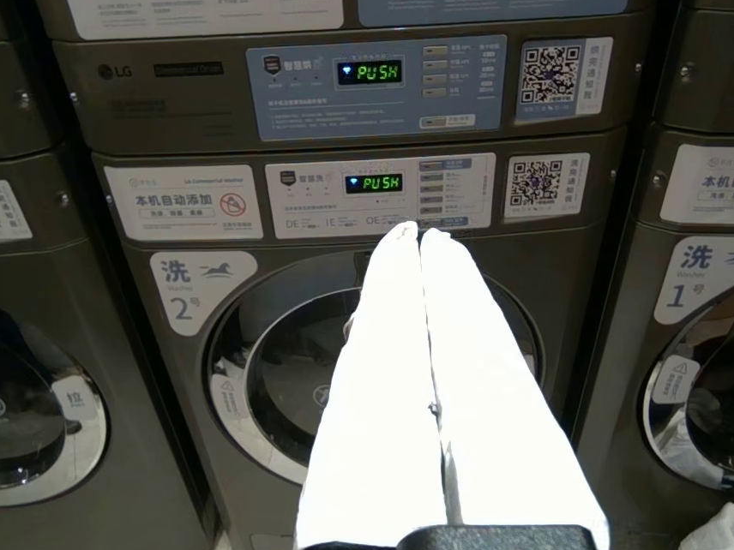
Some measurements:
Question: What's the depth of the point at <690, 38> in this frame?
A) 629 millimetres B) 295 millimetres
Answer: A

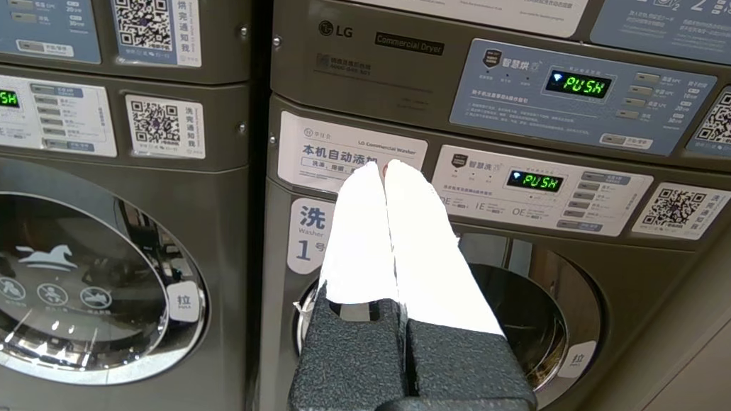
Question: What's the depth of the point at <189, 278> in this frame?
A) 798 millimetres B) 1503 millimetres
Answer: A

